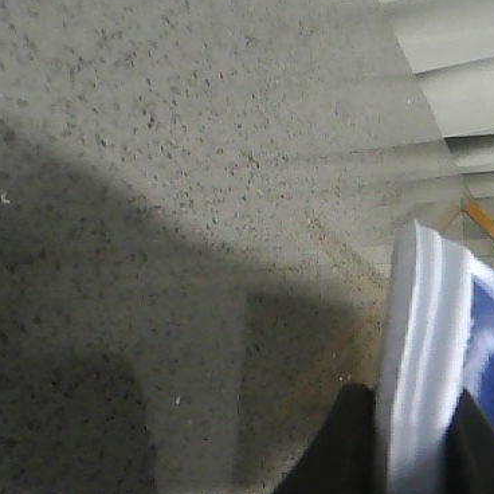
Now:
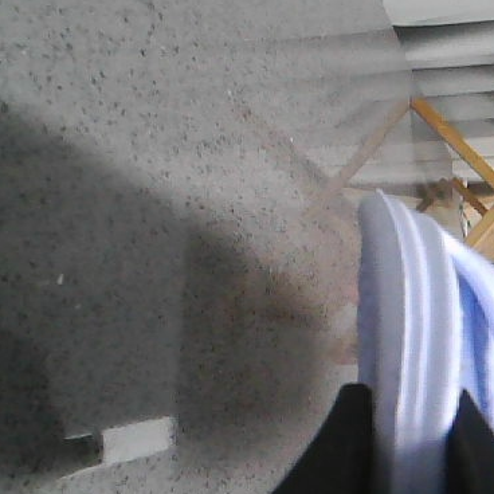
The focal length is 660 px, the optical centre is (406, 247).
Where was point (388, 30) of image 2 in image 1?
[439, 141]
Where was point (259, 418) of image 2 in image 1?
out of view
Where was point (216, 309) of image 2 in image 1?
[279, 394]
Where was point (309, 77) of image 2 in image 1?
[365, 184]
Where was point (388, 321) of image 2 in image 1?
moved
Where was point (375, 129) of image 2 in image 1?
hidden
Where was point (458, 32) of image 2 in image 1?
out of view
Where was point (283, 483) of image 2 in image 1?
on the gripper
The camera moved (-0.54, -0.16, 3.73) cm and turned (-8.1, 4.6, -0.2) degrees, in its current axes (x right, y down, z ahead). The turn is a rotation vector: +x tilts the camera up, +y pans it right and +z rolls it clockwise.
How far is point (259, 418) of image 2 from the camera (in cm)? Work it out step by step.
In image 1: out of view, so can't triangulate
Depth ≈ 39.0 cm
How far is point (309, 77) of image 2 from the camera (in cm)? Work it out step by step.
In image 1: (365, 184)
Lens distortion: small
With the camera's turn undone = (365, 184) rotated by (8.1, -4.6, 0.2) degrees = (310, 87)
Shift in y = 87 − 77 = 10 px
Pixels from centre = 87 − 247 = -160 px
Depth = (focal length × move down − pixels from centre × move ahead) ÷ shift = (660 × (-0.16) − (-160) × 3.73) ÷ 10 = (-105.6 − (-596.8)) ÷ 10 = 491.2 ÷ 10 = 49.1 cm
